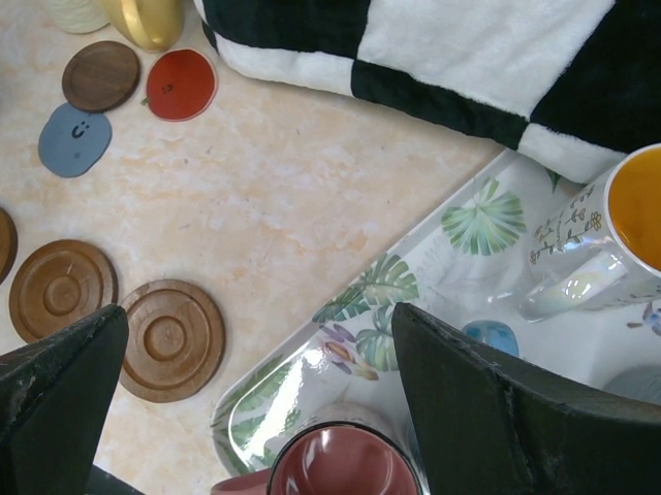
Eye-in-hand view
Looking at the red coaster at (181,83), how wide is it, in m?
The red coaster at (181,83): about 0.077 metres.
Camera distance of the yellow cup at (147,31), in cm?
The yellow cup at (147,31) sits about 44.4 centimetres away.
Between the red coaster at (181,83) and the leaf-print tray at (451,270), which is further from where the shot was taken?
The red coaster, it's more distant.
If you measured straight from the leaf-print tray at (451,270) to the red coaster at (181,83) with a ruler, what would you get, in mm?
Roughly 330 millimetres.
